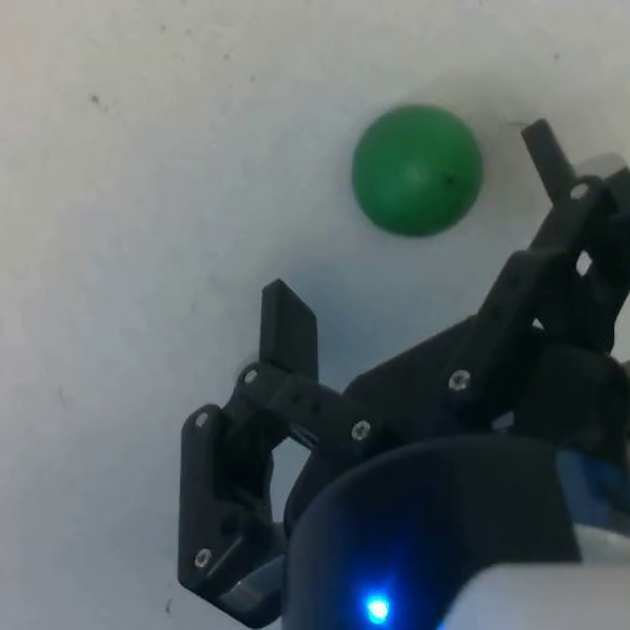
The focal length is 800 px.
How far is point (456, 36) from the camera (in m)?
0.265
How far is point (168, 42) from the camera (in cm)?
26.6
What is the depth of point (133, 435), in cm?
38.5
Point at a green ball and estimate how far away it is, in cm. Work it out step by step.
Location: (416, 169)
Endpoints: (352, 170), (482, 170)
Span in the image = 482 - 352 = 130 px
Physical span ≈ 4.3 cm
Distance = focal length × physical span / span in the image = 800 × 4.3 / 130 = 26.5 cm
